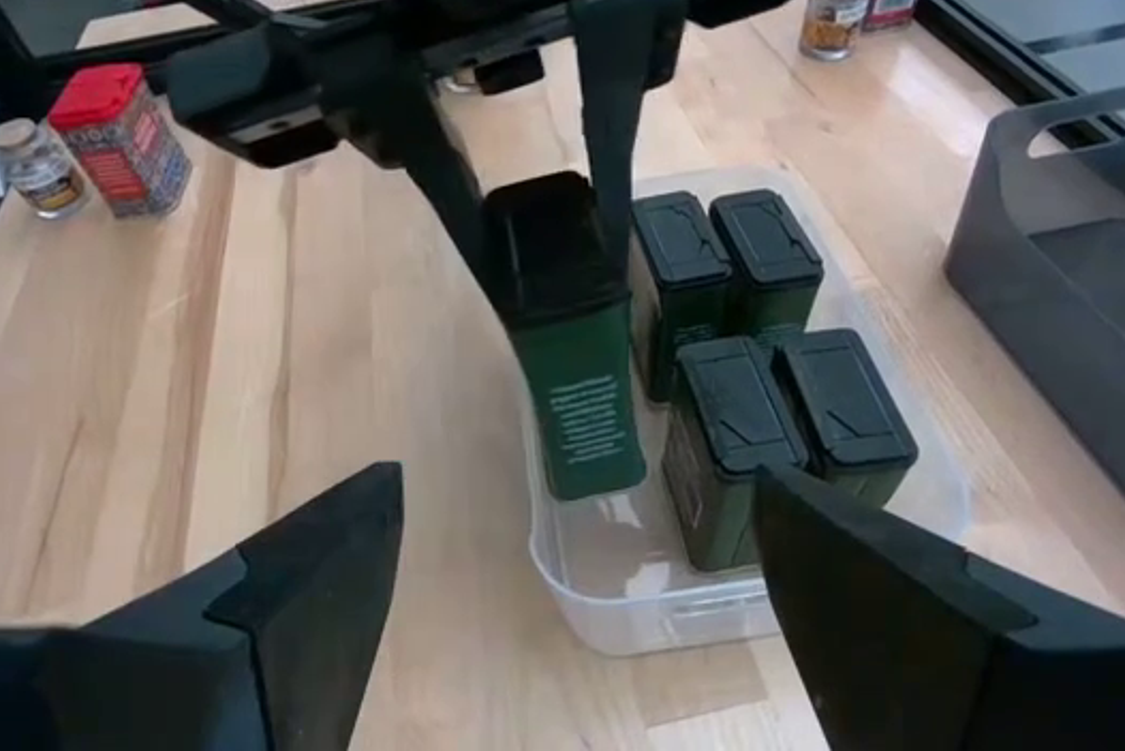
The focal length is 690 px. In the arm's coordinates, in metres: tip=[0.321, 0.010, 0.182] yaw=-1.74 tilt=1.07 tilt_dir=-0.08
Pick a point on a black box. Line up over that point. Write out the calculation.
Black box: pixel (565, 332)
Where the gripper would land: (625, 749)
Error right in the image ≈ -0.002 m
Error up in the image ≈ 0.058 m
Image right, in the arm's axes = (cos(yaw), sin(yaw)) = (cos(-1.74), sin(-1.74)) = (-0.168, -0.986)
Image up, in the arm's axes = (-sin(yaw), cos(yaw)) = (0.986, -0.168)
Move = error right × image right + error up × image up = -0.002 × (-0.168, -0.986) + 0.058 × (0.986, -0.168) = (0.058, -0.008) m
Target = tip + move = (0.321, 0.010) + (0.058, -0.008) = (0.379, 0.002) m
Length of the move = √(0.058² + (-0.008)²) = 0.059 m
Lined up to begin with (within 0.02 m)? 0.059 ≥ 0.02, so no
